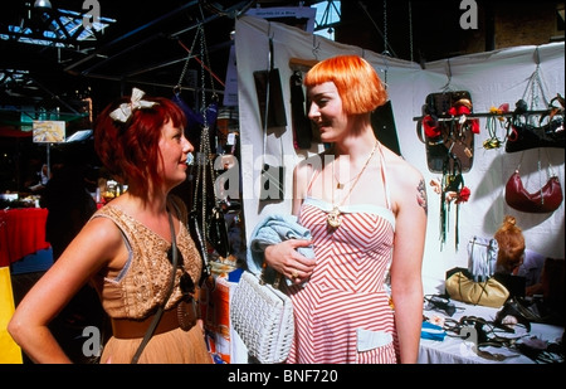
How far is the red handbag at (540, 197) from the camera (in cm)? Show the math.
Edge pixels: (504, 192), (562, 192)
True size ≈ 32.3 cm
Apparent size = 562 − 504 = 58 px
Focal length ≈ 380 px
Depth = focal length × true size ÷ apparent size = 380 × 32.3 ÷ 58 = 211.6 cm
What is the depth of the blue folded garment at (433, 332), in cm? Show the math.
Edge pixels: (421, 330), (446, 333)
True size ≈ 14.3 cm
Apparent size = √((446 − 421)² + (333 − 330)²) = 25 px
Depth = focal length × true size ÷ apparent size = 380 × 14.3 ÷ 25 = 217.4 cm
